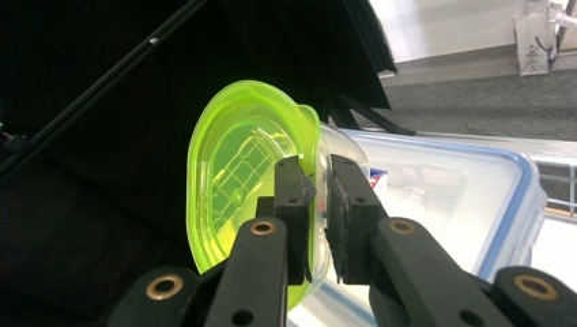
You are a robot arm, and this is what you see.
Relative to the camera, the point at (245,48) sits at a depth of four feet.
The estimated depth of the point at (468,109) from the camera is five feet.
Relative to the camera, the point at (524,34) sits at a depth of four feet.
